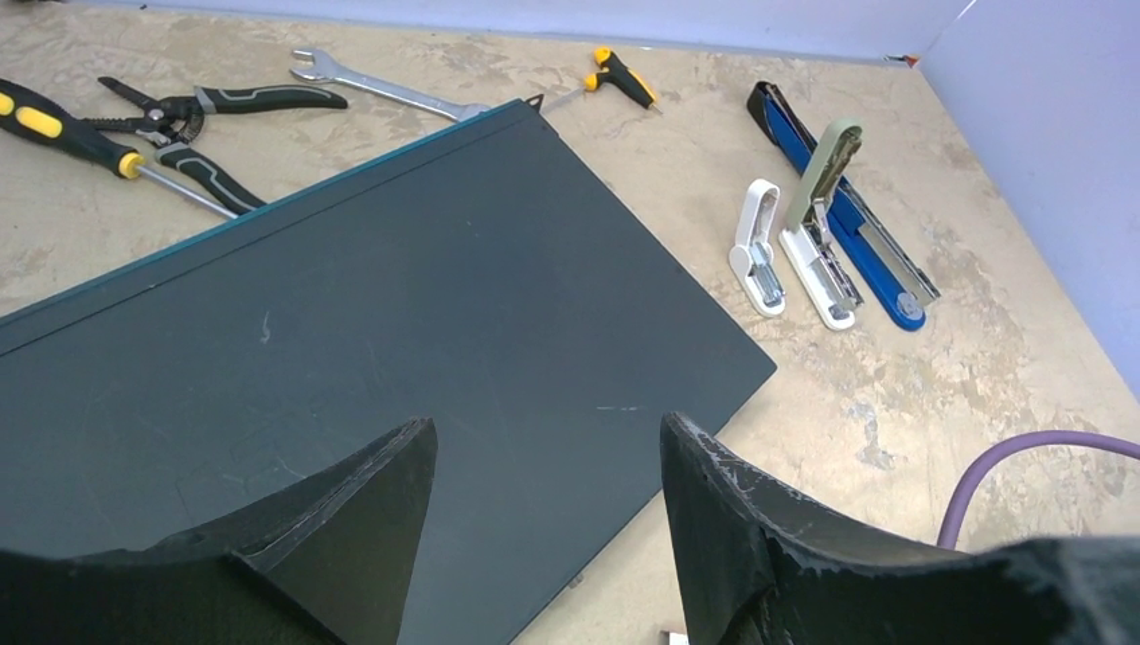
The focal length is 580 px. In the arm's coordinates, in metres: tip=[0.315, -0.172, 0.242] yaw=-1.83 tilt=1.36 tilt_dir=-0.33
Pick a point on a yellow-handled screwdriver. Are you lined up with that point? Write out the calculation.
Yellow-handled screwdriver: at (34, 117)
Spot straight below the gripper: (464, 542)
Offset right in the picture ≈ -0.287 m
Offset up in the picture ≈ 0.239 m
Picture right, in the arm's axes = (cos(yaw), sin(yaw)) = (cos(-1.83), sin(-1.83)) = (-0.256, -0.967)
Picture up, in the arm's axes = (-sin(yaw), cos(yaw)) = (0.967, -0.256)
Move = offset right × picture right + offset up × picture up = -0.287 × (-0.256, -0.967) + 0.239 × (0.967, -0.256) = (0.305, 0.216) m
Goal = tip + move = (0.315, -0.172) + (0.305, 0.216) = (0.620, 0.044) m
Length of the move = √(0.305² + 0.216²) = 0.374 m
Lined up (within 0.02 m)? 0.374 ≥ 0.02, so no
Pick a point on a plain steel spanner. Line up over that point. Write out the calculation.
Plain steel spanner: at (326, 70)
Spot straight below the gripper: (464, 542)
Offset right in the picture ≈ -0.142 m
Offset up in the picture ≈ 0.361 m
Picture right, in the arm's axes = (cos(yaw), sin(yaw)) = (cos(-1.83), sin(-1.83)) = (-0.256, -0.967)
Picture up, in the arm's axes = (-sin(yaw), cos(yaw)) = (0.967, -0.256)
Move = offset right × picture right + offset up × picture up = -0.142 × (-0.256, -0.967) + 0.361 × (0.967, -0.256) = (0.385, 0.045) m
Goal = tip + move = (0.315, -0.172) + (0.385, 0.045) = (0.700, -0.127) m
Length of the move = √(0.385² + 0.045²) = 0.388 m
Lined up already (within 0.02 m)? 0.388 ≥ 0.02, so no
